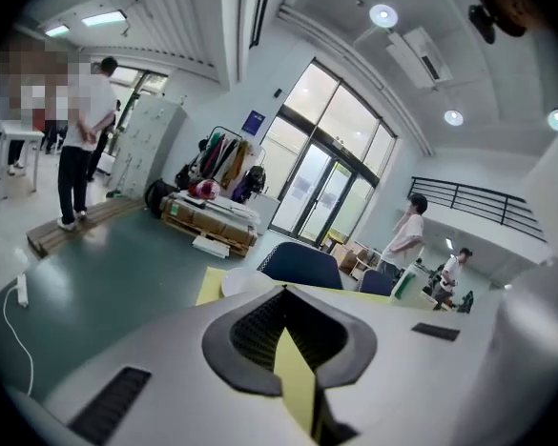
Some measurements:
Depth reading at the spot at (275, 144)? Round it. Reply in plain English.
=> Looking through the camera, the spot at (275, 144) is about 2.9 m away.
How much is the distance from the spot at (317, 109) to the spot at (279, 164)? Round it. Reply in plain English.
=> The actual distance between the spot at (317, 109) and the spot at (279, 164) is close to 1.7 m.
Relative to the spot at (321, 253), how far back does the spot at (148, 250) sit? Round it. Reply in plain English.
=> The camera's distance to the spot at (148, 250) is greater than its distance to the spot at (321, 253) by 0.5 m.
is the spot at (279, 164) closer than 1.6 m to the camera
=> Nope.
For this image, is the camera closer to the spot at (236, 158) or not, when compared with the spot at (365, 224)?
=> Yep.
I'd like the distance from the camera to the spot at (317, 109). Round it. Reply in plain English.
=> The camera sees the spot at (317, 109) at a depth of 2.8 m.
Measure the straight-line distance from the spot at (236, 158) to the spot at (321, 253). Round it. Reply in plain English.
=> The spot at (321, 253) lies at a distance from the spot at (236, 158) of about 2.1 m.
